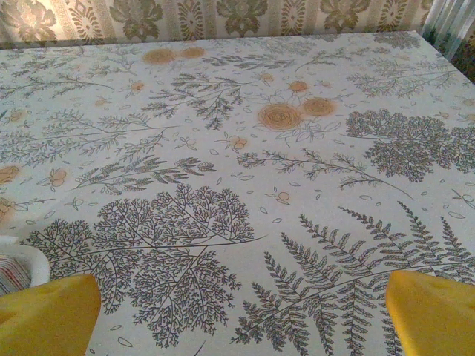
the table cover near x=241, y=187 ahead of fingertips along the tool axis (inches): 4.9
